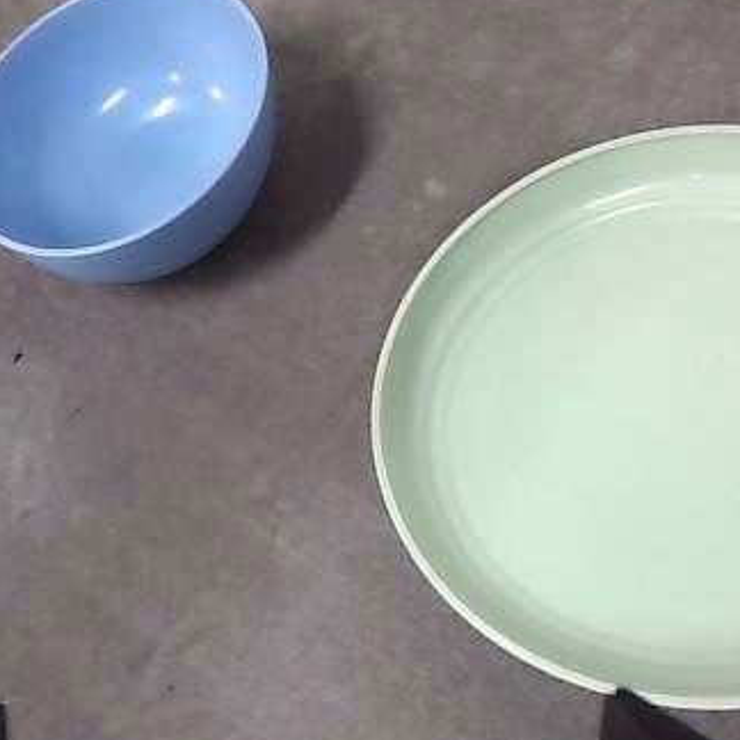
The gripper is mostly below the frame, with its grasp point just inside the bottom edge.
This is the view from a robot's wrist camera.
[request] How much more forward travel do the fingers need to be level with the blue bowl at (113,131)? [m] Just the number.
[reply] 0.386
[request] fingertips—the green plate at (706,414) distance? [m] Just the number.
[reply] 0.259
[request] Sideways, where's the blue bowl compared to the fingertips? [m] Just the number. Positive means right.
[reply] -0.086
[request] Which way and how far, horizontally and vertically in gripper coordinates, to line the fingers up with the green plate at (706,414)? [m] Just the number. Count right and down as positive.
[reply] 0.132, 0.031
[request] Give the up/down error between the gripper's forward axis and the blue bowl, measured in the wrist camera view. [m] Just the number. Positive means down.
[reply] -0.050
